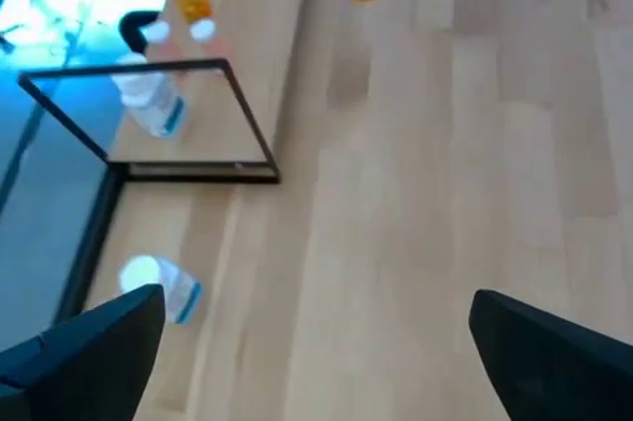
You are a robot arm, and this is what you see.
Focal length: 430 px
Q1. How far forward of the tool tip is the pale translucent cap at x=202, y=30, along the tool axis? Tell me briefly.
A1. 16.0 inches more.

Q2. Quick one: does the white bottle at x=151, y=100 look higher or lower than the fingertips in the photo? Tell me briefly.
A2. The white bottle at x=151, y=100 is higher in the photo.

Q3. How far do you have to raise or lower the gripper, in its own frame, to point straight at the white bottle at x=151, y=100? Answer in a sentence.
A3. The up/down move of the end effector in its own frame that lines it up with the white bottle at x=151, y=100 is 1.3 inches up.

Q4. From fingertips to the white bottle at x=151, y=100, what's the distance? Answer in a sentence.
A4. The fingertips are 15.4 inches from the white bottle at x=151, y=100.

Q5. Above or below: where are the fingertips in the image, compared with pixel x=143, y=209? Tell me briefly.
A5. The fingertips appear below pixel x=143, y=209 in the image.

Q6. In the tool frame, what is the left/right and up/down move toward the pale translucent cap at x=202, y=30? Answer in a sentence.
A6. The sideways and vertical offset from the gripper's axis to the pale translucent cap at x=202, y=30 is 3.7 inches left and 4.0 inches up.

